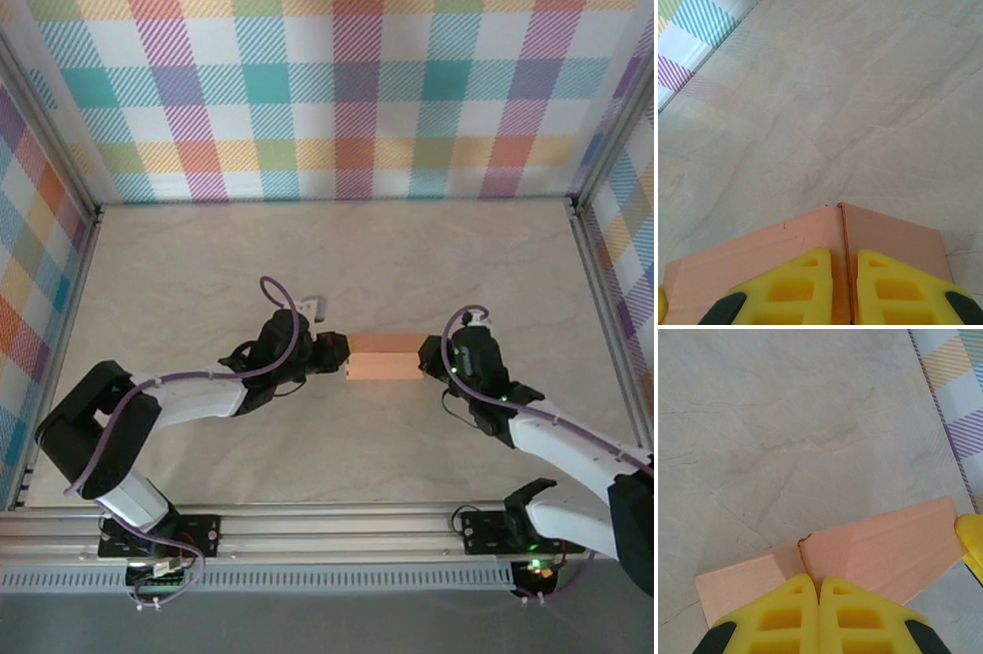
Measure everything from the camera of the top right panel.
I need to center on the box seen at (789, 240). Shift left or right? left
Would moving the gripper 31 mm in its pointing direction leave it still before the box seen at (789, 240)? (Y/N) N
